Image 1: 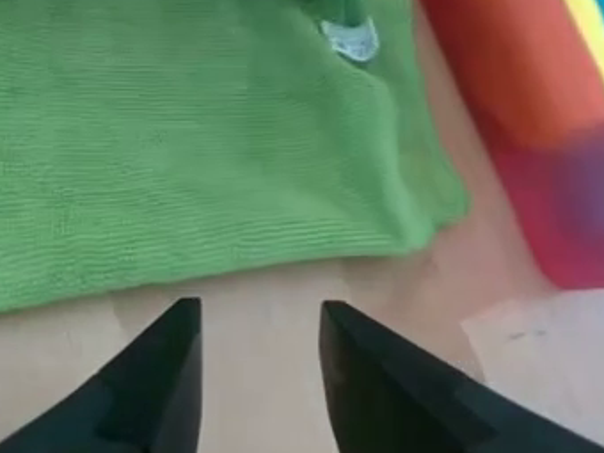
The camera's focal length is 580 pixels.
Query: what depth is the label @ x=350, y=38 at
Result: 27.8 cm
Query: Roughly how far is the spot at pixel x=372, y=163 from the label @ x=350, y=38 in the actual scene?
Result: 6.3 cm
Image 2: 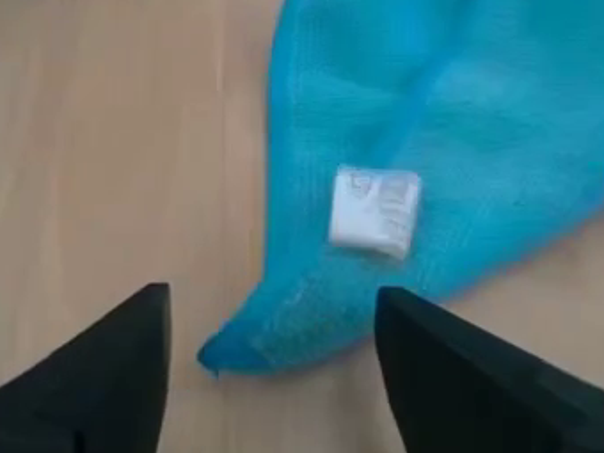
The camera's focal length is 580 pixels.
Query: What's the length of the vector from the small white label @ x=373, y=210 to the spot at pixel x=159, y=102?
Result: 7.6 cm
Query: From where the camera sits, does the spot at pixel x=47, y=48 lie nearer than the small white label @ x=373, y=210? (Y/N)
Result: N
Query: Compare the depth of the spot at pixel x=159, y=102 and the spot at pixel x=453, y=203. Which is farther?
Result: The spot at pixel x=159, y=102
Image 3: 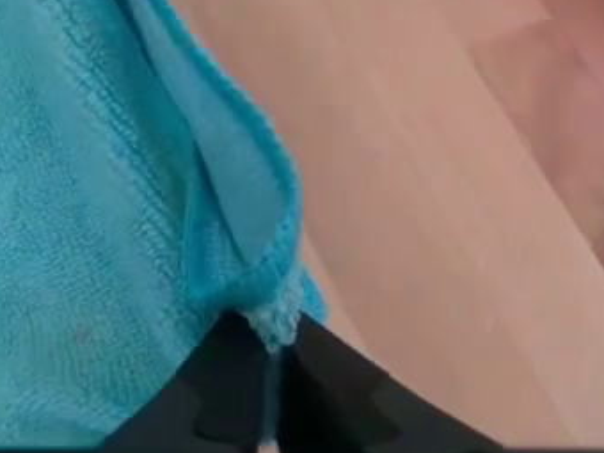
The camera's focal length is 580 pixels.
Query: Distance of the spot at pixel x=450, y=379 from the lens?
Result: 18.1 cm
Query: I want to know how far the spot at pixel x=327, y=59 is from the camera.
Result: 20.4 cm
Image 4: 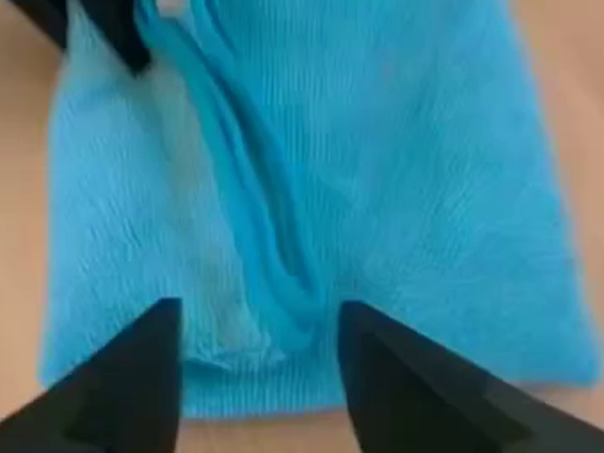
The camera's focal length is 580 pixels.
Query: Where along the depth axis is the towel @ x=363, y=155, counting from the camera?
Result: 15.3 cm
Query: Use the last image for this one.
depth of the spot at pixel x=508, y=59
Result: 16.5 cm
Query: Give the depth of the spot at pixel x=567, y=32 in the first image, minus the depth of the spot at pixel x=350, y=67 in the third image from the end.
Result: 11.5 cm
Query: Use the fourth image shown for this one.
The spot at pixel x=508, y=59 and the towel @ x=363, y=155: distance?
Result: 4.9 cm
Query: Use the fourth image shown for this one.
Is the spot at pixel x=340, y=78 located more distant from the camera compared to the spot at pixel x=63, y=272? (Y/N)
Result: Y
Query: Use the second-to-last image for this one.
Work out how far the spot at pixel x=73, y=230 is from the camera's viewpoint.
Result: 14.8 cm
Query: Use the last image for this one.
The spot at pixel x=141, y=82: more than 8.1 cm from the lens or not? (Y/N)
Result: Y
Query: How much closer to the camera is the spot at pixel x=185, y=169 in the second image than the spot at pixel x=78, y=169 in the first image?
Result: 5.4 cm
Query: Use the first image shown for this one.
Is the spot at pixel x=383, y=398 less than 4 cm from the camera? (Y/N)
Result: N
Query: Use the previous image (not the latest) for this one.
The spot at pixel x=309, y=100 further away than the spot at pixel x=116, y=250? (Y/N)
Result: Y
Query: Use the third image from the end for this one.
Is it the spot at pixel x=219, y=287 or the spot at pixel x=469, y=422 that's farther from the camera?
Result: The spot at pixel x=219, y=287
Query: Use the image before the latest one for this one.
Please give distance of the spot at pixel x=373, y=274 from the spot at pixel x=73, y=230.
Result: 9.1 cm
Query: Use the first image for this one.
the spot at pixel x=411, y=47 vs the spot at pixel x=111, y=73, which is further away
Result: The spot at pixel x=411, y=47
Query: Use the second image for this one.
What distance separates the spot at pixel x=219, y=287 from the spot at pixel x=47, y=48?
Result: 10.0 cm
